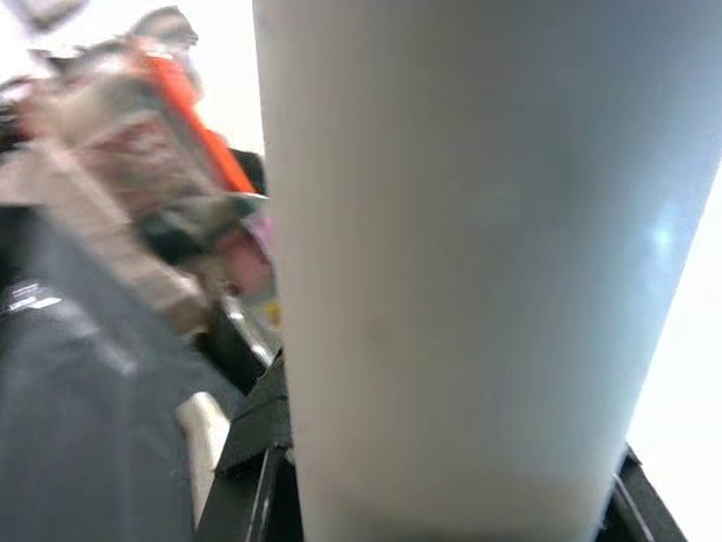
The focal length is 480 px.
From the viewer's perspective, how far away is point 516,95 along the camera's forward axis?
0.147 feet

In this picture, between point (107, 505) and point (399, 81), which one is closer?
point (399, 81)

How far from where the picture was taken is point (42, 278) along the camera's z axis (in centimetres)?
56.3

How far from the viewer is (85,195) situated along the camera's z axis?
989mm

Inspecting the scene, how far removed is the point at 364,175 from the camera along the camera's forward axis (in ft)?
0.159

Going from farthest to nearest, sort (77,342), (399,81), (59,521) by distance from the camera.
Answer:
(77,342) → (59,521) → (399,81)

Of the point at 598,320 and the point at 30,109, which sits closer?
the point at 598,320

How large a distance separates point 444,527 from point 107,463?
1.595 feet

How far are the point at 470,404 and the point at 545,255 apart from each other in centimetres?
1.9

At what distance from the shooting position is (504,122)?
4.6cm

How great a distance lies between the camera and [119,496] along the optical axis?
0.433 m

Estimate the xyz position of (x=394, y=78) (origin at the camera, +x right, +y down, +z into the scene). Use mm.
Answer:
(3, -18, 45)

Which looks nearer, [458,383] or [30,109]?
[458,383]

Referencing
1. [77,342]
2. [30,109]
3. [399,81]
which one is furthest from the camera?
[30,109]

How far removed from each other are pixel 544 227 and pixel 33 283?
64.0 cm

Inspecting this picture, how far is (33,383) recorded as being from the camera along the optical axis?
430 millimetres

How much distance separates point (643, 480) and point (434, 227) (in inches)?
1.99

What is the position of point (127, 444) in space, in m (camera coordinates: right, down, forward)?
(-0.247, 0.183, 0.498)

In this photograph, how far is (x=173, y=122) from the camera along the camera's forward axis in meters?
1.040

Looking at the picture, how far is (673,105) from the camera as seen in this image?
4.4 cm

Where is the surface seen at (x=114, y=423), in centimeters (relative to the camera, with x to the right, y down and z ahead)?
(-26.1, 16.2, 50.1)

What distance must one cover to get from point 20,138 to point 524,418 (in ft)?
3.755

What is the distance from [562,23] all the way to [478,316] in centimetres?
3.0
